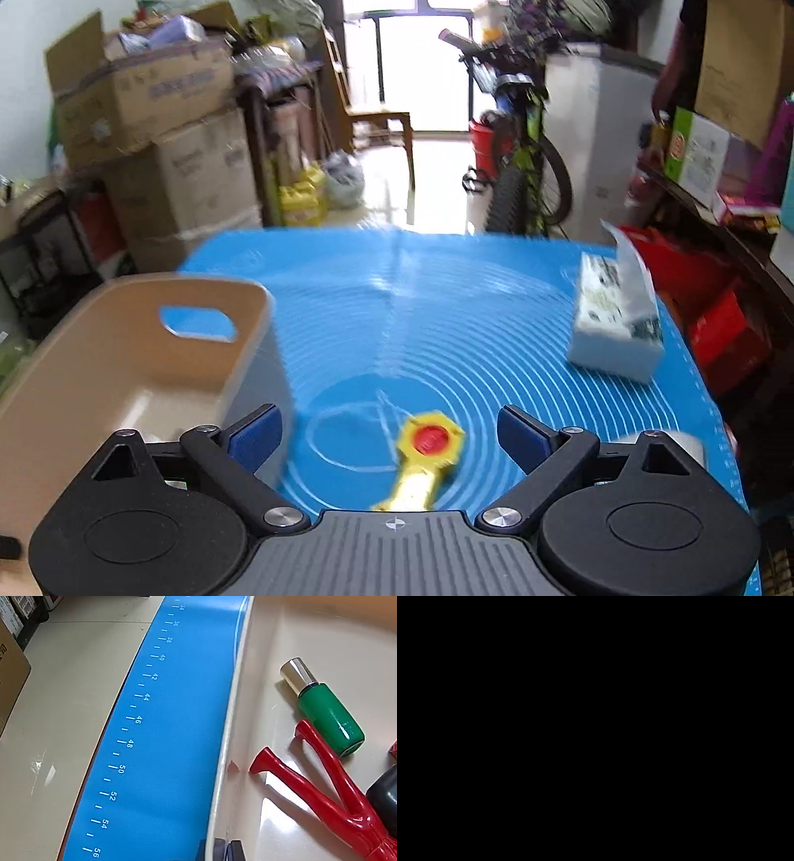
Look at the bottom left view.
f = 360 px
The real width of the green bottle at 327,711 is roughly 2.6 centimetres.
